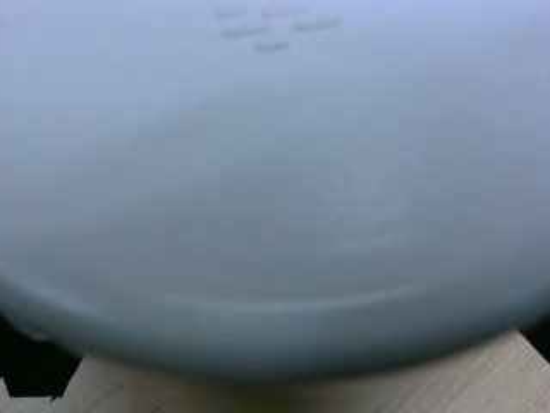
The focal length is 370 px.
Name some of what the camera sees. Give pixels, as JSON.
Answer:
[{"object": "jar", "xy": [265, 191]}]

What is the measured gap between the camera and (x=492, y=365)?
146mm

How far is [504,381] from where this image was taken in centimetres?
14.4

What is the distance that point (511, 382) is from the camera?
0.471ft

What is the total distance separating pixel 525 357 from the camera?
149 millimetres
